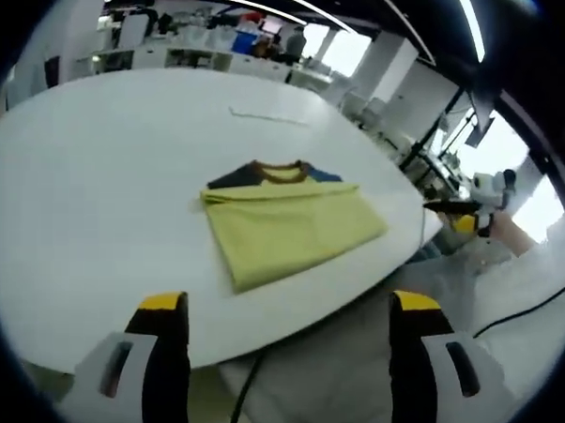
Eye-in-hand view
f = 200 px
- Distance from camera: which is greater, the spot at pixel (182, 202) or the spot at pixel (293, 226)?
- the spot at pixel (293, 226)
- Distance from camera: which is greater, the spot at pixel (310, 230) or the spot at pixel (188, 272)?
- the spot at pixel (310, 230)
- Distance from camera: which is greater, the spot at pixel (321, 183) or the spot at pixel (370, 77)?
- the spot at pixel (370, 77)
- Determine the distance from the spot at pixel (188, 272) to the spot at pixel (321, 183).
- 334 millimetres
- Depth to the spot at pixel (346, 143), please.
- 733 millimetres
